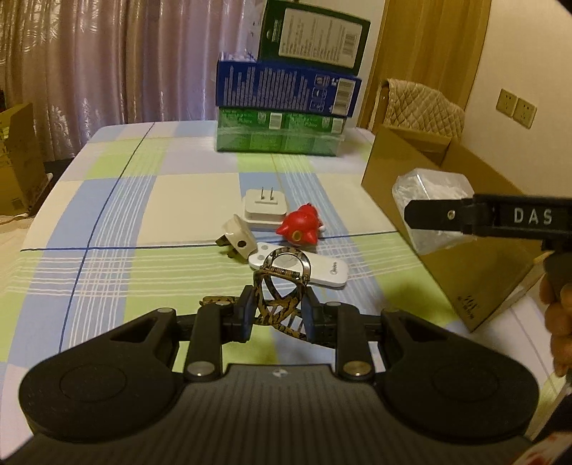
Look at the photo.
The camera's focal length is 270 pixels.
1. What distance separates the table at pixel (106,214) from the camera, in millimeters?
334 mm or so.
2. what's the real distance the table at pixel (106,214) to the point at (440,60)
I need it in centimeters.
Close to 102.4 cm.
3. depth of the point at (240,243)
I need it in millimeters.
I'd estimate 298 mm.
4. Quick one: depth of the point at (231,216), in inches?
Its depth is about 14.7 in.
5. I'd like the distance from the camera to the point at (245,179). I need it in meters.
Its depth is about 0.453 m.
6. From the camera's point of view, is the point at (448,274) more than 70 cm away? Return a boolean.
False
